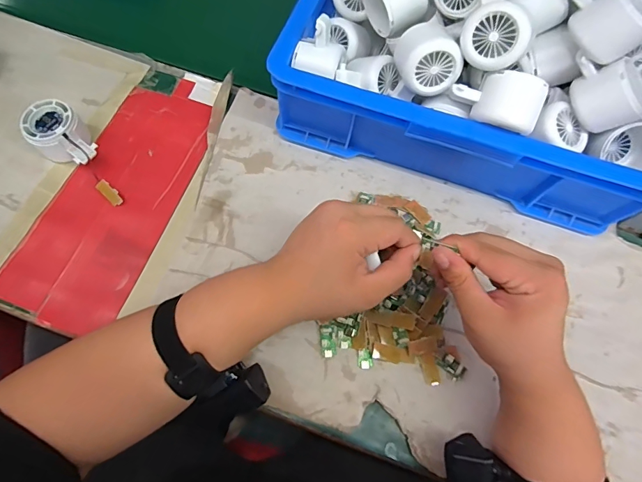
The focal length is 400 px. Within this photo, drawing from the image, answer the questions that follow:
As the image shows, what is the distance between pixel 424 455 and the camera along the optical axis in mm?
395

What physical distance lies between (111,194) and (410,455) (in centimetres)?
40.7

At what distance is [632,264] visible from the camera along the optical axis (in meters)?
0.47

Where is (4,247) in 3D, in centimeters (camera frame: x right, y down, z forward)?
(-34.8, 0.6, 43.1)

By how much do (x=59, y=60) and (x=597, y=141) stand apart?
64.4 cm

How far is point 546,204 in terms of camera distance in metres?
0.46

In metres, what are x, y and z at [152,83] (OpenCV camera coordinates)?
(-0.226, -0.211, 0.512)

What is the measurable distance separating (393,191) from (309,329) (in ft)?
0.62

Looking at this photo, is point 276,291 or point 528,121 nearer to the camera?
point 276,291

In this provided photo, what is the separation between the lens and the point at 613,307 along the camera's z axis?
45.8 centimetres

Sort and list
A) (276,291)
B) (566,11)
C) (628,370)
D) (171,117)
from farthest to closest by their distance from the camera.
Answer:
(171,117)
(628,370)
(566,11)
(276,291)

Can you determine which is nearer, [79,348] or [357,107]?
[79,348]

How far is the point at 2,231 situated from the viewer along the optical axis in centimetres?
43.7

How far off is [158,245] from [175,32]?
75.5 centimetres

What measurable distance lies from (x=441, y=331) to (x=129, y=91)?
1.573 ft

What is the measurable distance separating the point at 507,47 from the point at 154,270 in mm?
407

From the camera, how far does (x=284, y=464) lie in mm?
519

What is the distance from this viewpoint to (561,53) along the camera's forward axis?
0.39m

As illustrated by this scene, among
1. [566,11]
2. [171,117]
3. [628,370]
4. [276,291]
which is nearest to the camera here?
[276,291]

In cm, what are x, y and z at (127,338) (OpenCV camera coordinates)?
(-16.5, 8.2, 34.7)

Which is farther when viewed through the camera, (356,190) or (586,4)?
(356,190)

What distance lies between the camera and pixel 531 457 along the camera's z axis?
1.092 ft

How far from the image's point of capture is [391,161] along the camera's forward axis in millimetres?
492
